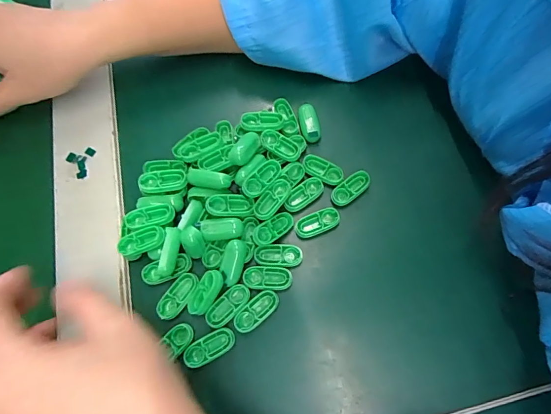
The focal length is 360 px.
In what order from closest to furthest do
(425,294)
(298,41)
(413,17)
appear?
(413,17) < (298,41) < (425,294)

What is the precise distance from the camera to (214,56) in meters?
0.32

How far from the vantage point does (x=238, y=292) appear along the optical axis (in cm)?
26.0

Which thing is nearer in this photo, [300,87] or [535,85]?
[535,85]

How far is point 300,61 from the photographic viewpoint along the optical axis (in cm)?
29.5

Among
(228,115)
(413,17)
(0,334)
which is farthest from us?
(228,115)

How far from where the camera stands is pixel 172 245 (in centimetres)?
25.3

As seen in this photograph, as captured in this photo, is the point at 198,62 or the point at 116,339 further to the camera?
the point at 198,62

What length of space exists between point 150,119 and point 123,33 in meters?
0.08

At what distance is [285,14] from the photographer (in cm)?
26.7

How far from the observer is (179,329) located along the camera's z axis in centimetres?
25.6

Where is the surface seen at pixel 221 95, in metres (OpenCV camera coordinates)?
(-0.049, -0.104, 0.339)

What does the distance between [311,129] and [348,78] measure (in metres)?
0.06

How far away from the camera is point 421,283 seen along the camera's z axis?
0.32 meters

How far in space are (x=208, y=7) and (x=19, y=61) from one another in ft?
0.47

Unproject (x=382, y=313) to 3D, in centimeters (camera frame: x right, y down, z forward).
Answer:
(9.8, 9.6, 32.5)

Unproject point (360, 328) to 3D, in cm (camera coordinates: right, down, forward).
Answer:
(7.8, 10.9, 32.8)

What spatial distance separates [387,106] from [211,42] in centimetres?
16.3

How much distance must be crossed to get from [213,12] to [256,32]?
4.1 cm

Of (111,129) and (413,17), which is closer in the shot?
(413,17)

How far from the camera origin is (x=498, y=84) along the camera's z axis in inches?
8.78

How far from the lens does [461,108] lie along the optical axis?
266mm

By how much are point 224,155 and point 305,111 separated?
0.08 metres
